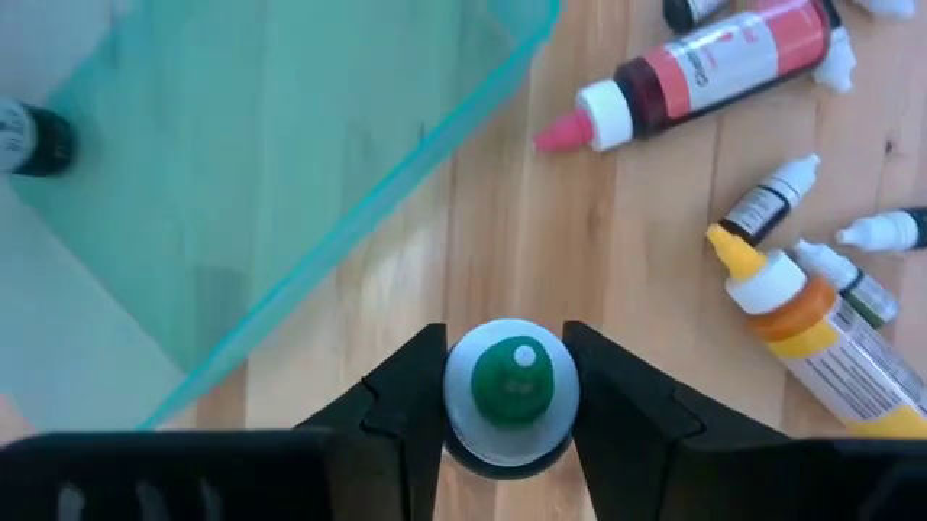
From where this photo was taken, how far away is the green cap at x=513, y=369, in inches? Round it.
Close to 3 in.
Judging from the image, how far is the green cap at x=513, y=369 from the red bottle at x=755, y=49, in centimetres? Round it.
It comes to 18 cm.
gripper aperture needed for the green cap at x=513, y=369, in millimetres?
Close to 14 mm.
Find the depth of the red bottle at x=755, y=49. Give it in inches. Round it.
About 7 in from the camera.
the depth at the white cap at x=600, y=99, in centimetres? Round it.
Estimated at 19 cm.
